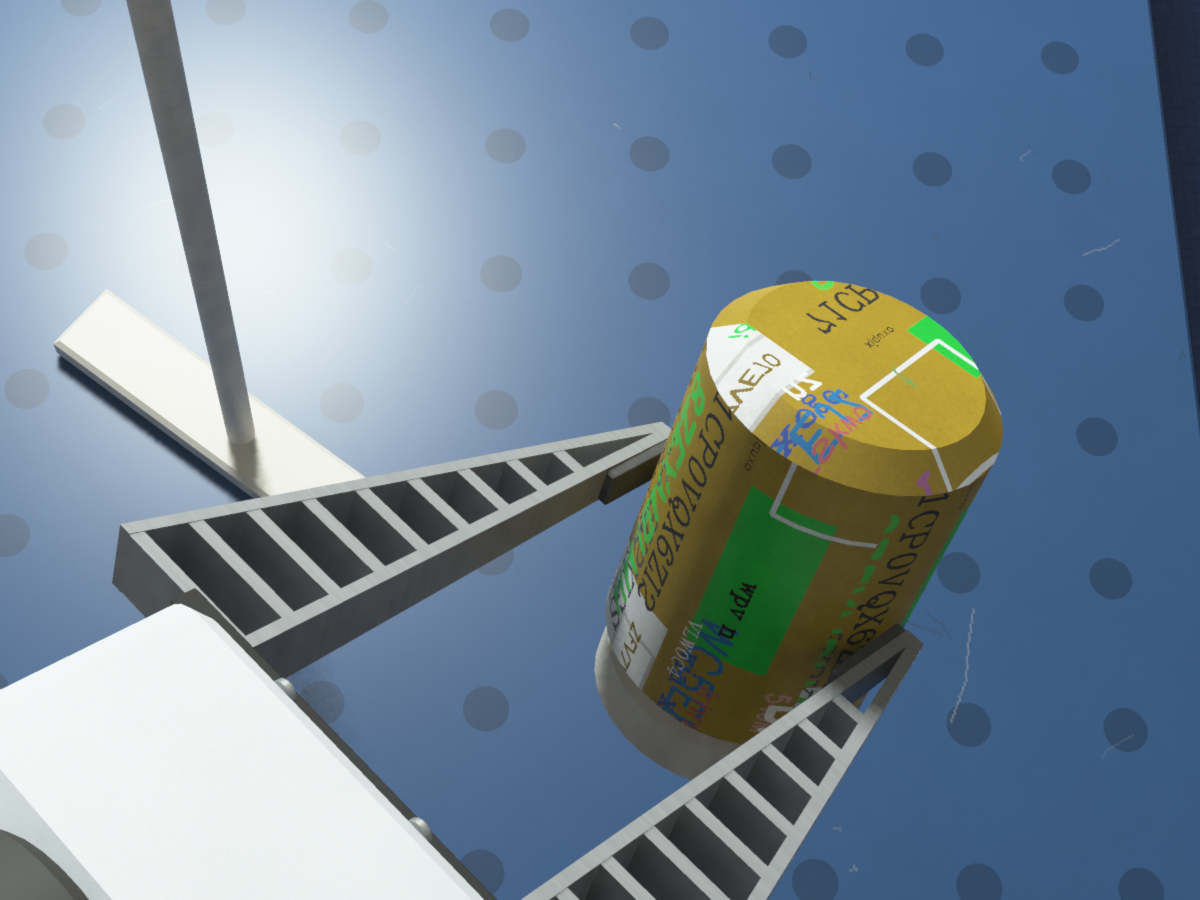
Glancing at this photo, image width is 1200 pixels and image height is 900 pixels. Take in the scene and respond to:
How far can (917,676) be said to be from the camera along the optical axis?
72.5 cm

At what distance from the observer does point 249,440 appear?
0.725m

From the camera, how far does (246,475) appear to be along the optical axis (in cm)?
72.1

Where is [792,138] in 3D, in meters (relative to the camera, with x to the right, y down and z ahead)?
(0.081, -0.131, 0.813)

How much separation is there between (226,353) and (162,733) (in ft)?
1.197

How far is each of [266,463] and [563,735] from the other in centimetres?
15.0

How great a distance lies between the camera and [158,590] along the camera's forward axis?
1.145ft

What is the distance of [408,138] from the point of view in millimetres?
797

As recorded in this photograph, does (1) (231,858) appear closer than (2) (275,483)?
Yes

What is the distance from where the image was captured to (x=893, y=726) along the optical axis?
717 millimetres

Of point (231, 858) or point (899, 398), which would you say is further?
point (899, 398)

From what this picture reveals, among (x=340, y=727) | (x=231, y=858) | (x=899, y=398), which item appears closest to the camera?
(x=231, y=858)

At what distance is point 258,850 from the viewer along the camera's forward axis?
0.291 metres

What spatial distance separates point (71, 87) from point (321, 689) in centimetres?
27.7

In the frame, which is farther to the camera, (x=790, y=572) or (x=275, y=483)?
(x=275, y=483)

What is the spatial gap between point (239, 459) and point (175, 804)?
439mm

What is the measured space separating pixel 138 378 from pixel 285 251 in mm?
82

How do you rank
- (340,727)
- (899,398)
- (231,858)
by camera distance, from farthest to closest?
1. (340,727)
2. (899,398)
3. (231,858)

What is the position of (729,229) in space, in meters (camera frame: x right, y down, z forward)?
(0.053, -0.090, 0.793)

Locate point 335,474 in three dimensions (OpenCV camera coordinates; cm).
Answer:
(-9.9, 0.9, 72.4)

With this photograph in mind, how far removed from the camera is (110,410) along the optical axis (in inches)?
29.10

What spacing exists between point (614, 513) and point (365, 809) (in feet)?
1.451

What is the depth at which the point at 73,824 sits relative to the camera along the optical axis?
0.937ft
